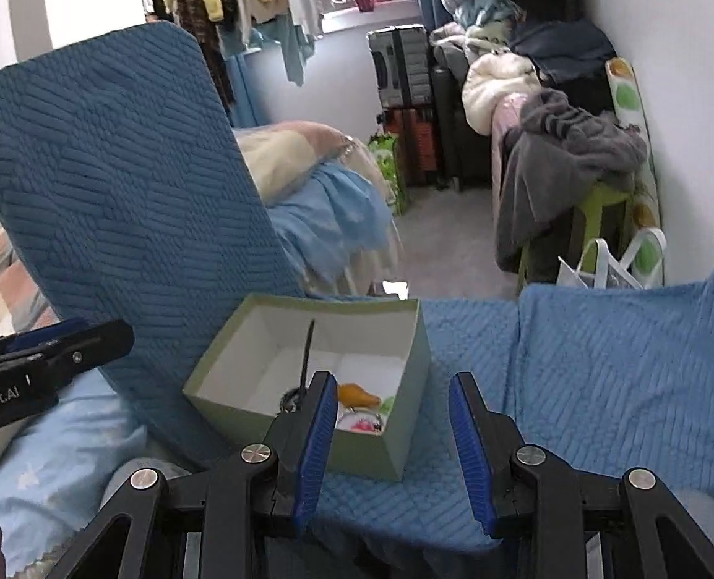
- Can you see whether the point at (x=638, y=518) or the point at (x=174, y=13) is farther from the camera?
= point at (x=174, y=13)
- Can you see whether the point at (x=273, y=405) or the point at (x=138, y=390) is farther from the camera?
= point at (x=273, y=405)
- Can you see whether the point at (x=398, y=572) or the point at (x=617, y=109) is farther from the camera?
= point at (x=617, y=109)
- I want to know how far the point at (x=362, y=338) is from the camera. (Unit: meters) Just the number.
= 0.488
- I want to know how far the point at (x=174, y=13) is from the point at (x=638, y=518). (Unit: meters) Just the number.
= 1.866
